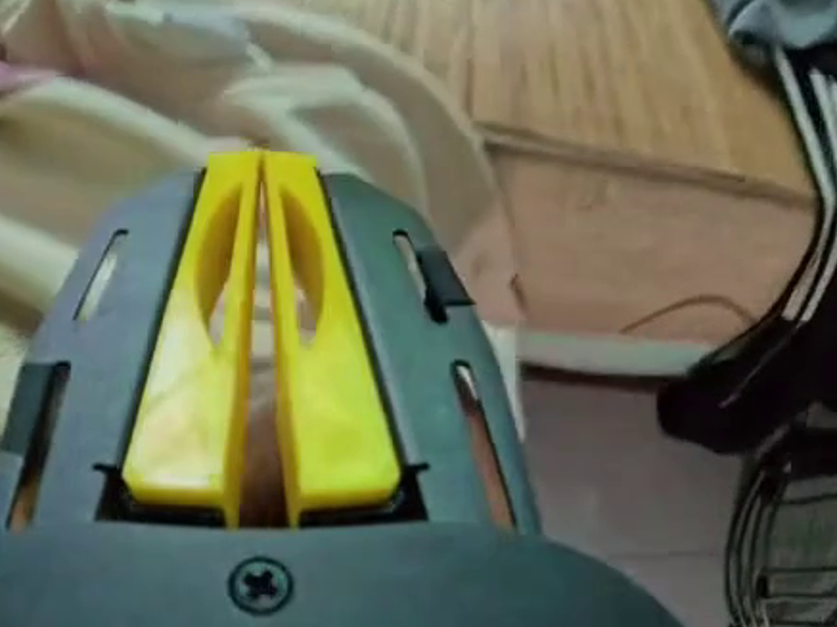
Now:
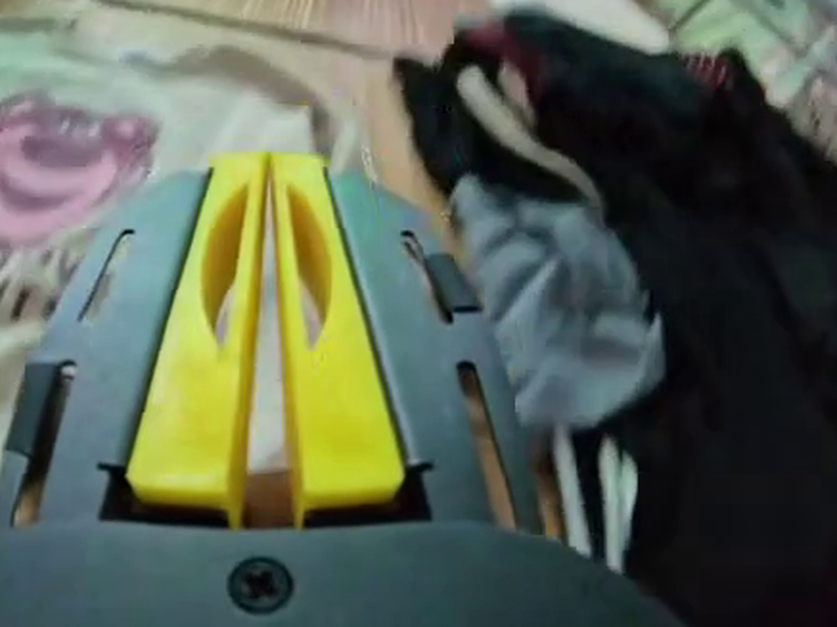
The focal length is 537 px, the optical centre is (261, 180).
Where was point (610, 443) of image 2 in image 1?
[819, 63]
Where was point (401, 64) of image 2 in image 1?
out of view
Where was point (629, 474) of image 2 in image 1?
out of view
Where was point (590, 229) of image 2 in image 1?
out of view
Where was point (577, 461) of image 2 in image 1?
[795, 74]
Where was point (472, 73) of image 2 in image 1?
out of view
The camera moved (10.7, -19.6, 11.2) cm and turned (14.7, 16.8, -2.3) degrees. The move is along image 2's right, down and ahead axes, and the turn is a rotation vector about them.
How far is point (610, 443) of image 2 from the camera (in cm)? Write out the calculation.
Match in image 1: (819, 63)
Lens distortion: too large to triangulate
Estimated depth ≈ 34.7 cm
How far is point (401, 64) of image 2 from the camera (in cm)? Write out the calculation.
Match in image 1: out of view, so can't triangulate
Estimated depth ≈ 76.4 cm
